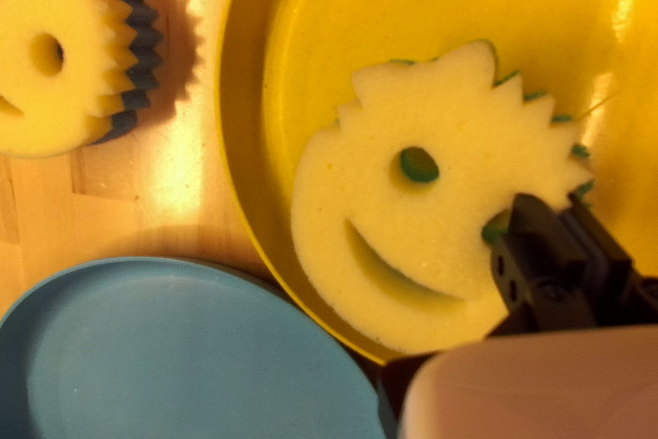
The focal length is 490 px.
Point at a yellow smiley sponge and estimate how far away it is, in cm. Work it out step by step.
Location: (442, 145)
Endpoints: (346, 320), (504, 78)
Size in the image = sqrt((504 - 346)**2 + (320 - 78)**2) = 289 px
True size ~ 9.4 cm
Depth = focal length * true size / size in the image = 490 * 9.4 / 289 = 15.9 cm
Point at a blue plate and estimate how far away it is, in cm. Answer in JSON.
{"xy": [167, 382], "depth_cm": 28.9}
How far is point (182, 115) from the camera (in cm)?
23.5
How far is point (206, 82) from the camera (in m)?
0.228
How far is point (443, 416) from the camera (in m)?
0.068
